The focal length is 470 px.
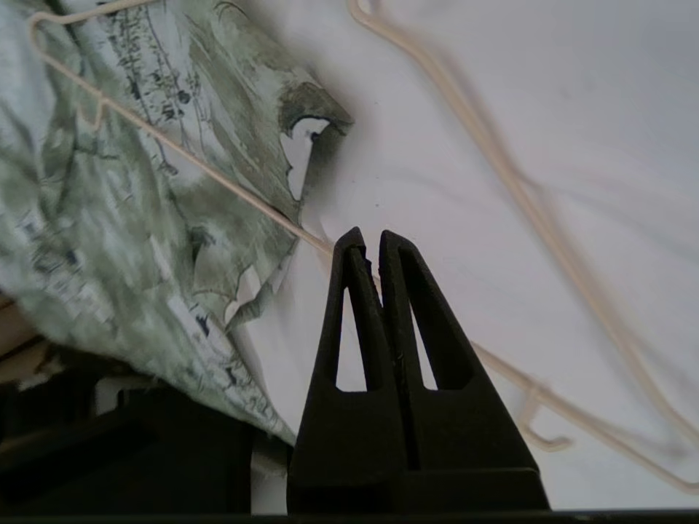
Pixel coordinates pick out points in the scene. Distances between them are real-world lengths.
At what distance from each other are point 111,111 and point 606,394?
30.9 cm

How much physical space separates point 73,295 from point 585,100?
527 mm

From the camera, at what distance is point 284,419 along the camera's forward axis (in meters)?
0.36

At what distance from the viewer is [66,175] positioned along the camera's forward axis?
37.1 centimetres

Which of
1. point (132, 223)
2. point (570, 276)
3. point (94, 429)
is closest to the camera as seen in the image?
point (570, 276)

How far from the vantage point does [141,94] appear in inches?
10.21

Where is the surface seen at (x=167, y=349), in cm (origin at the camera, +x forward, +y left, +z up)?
(43.2, 17.0, -8.1)

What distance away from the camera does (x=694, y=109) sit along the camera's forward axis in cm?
13.4

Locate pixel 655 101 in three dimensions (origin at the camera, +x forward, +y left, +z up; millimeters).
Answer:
(137, -89, 47)

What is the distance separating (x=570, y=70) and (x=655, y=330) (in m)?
0.10

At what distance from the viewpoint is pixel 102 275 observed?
0.43 m

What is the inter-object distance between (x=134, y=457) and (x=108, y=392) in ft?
0.61

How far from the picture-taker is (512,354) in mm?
206

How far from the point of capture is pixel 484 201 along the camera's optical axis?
6.97 inches

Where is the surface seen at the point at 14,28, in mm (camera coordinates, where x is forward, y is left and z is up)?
(309, 227, 158)

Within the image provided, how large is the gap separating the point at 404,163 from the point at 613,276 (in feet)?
0.29

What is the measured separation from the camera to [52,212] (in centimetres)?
42.0

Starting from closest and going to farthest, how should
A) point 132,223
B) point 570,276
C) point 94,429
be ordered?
point 570,276, point 132,223, point 94,429

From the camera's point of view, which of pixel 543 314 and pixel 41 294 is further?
pixel 41 294

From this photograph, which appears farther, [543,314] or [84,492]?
[84,492]

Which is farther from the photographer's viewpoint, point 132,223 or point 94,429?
point 94,429

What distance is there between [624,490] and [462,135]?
6.98 inches

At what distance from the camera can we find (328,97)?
0.18 metres
